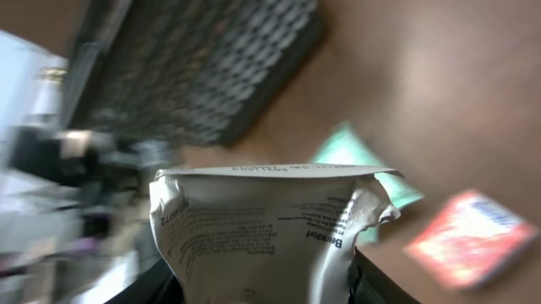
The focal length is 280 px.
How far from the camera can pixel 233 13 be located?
1.167ft

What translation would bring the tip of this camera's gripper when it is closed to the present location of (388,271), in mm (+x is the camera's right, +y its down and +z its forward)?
(132, 97, 203)

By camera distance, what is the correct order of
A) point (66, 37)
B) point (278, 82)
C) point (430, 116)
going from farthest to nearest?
1. point (66, 37)
2. point (278, 82)
3. point (430, 116)

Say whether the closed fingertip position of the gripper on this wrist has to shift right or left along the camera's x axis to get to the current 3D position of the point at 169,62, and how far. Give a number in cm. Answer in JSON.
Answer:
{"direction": "left", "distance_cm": 12.9}

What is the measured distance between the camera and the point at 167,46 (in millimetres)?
341

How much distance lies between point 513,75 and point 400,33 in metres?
0.14

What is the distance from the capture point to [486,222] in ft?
0.77

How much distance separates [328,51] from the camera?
432 millimetres

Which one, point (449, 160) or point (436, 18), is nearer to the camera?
point (449, 160)

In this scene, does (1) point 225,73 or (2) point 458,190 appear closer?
(2) point 458,190

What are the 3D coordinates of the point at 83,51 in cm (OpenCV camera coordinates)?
(-35.9, -19.4, 52.8)

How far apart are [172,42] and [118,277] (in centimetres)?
48.2

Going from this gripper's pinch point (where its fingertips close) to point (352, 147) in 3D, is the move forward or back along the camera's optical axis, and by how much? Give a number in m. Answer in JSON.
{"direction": "forward", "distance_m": 0.229}

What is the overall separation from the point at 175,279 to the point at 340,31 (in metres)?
0.44

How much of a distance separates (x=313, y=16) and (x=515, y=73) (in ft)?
0.87

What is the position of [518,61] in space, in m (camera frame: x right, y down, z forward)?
(0.245, -0.088, 0.266)

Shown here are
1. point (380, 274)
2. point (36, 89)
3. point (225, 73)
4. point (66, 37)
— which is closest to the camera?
point (380, 274)

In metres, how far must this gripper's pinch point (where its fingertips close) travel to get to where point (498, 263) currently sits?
0.24

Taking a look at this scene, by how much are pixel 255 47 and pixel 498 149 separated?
319 millimetres

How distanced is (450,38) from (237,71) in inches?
10.99

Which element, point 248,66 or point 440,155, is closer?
point 440,155

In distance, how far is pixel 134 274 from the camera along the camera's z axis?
42.5 centimetres

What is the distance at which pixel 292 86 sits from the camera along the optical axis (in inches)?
18.38

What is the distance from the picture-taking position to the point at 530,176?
24.0 centimetres

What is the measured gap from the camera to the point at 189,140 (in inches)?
18.83

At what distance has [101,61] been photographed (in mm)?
313

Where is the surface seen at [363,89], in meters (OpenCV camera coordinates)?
(0.131, -0.083, 0.373)
